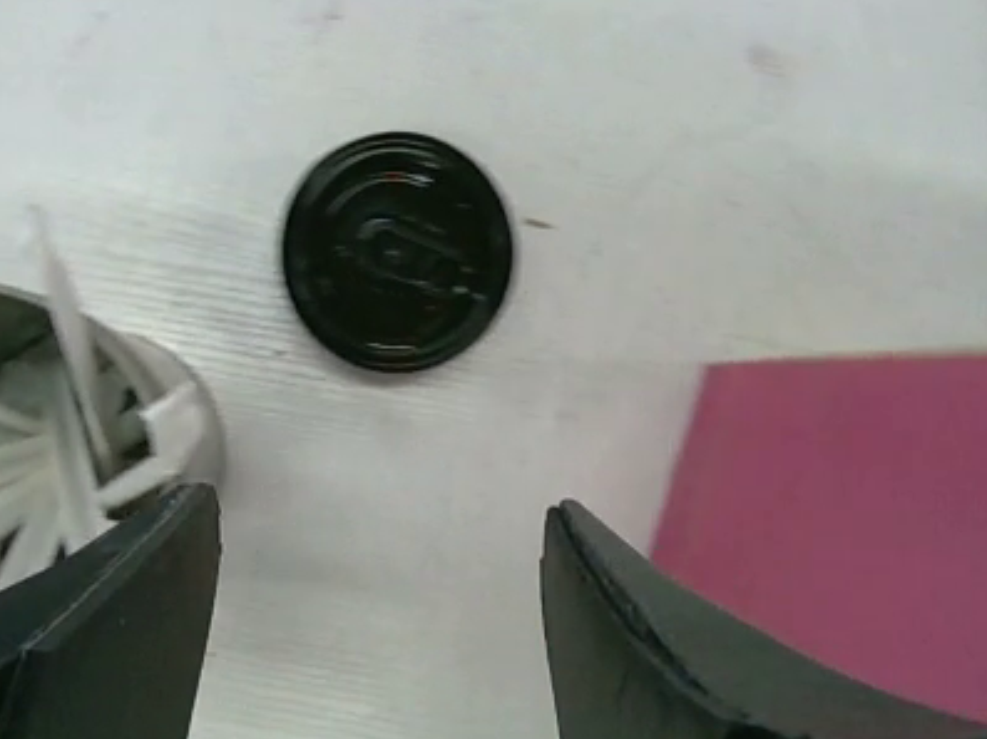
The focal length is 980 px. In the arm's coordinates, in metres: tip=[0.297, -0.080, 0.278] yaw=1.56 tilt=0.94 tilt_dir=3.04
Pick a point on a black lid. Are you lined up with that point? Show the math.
Black lid: at (396, 235)
Spot straight below the gripper: (334, 472)
Error right in the image ≈ 0.022 m
Error up in the image ≈ 0.092 m
Image right, in the arm's axes = (cos(yaw), sin(yaw)) = (cos(1.56), sin(1.56)) = (0.011, 1.000)
Image up, in the arm's axes = (-sin(yaw), cos(yaw)) = (-1.000, 0.011)
Move = error right × image right + error up × image up = 0.022 × (0.011, 1.000) + 0.092 × (-1.000, 0.011) = (-0.092, 0.023) m
Goal = tip + move = (0.297, -0.080) + (-0.092, 0.023) = (0.205, -0.057) m
Length of the move = √((-0.092)² + 0.023²) = 0.095 m
Lined up (within 0.02 m)? 0.095 ≥ 0.02, so no
